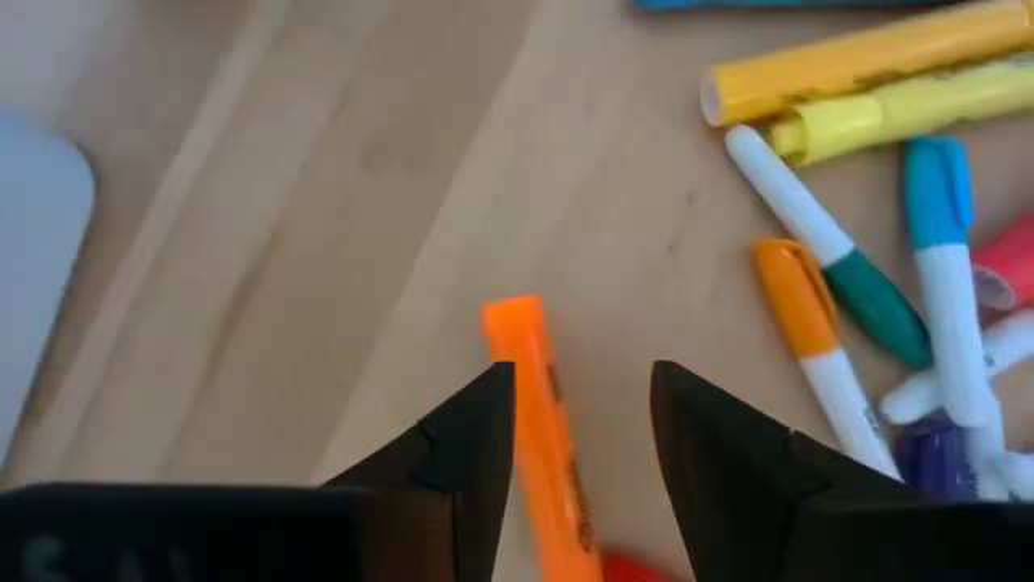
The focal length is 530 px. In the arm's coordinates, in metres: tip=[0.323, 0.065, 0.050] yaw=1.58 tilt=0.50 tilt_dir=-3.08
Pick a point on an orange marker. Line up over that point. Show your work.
Orange marker: at (543, 440)
Going straight down, the gripper lands at: (561, 384)
Error right in the picture ≈ -0.005 m
Error up in the picture ≈ -0.016 m
Picture right, in the arm's axes = (cos(yaw), sin(yaw)) = (cos(1.58), sin(1.58)) = (-0.009, 1.000)
Picture up, in the arm's axes = (-sin(yaw), cos(yaw)) = (-1.000, -0.009)
Move = error right × picture right + error up × picture up = -0.005 × (-0.009, 1.000) + (-0.016) × (-1.000, -0.009) = (0.016, -0.005) m
Target = tip + move = (0.323, 0.065) + (0.016, -0.005) = (0.339, 0.060) m
Length of the move = √(0.016² + (-0.005)²) = 0.017 m
Lined up already (within 0.02 m)? 0.017 < 0.02, so yes
